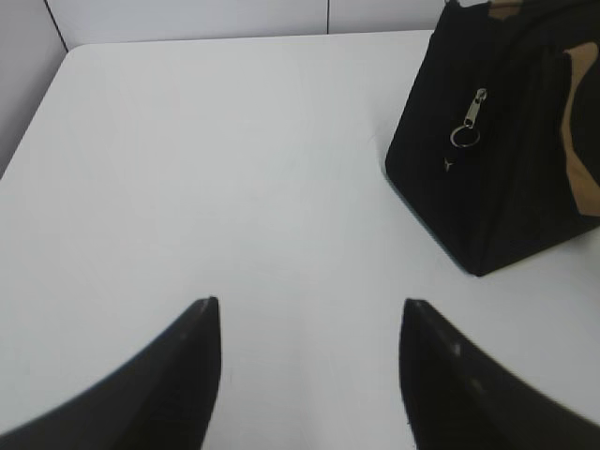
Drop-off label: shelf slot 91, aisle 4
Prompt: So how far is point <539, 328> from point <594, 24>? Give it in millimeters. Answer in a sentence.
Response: A string stretched from point <539, 328> to point <594, 24> would measure 230 mm.

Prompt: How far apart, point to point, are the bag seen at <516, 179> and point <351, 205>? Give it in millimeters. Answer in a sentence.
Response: A straight line from the bag seen at <516, 179> to point <351, 205> would be 167 mm long.

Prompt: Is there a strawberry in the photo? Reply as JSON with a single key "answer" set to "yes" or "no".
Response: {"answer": "no"}

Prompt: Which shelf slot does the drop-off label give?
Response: The label gives shelf slot 91.

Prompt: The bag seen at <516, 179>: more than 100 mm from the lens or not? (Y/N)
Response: Y

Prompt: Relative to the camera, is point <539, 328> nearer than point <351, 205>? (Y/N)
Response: Y

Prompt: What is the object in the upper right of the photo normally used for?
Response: It is a bag, normally used for holding and carrying things.

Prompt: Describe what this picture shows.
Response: A black bag with tan parts and a small metal zip pull sits at the upper right of a plain white surface, with two dark, blurry gripper fingers at the bottom edge.

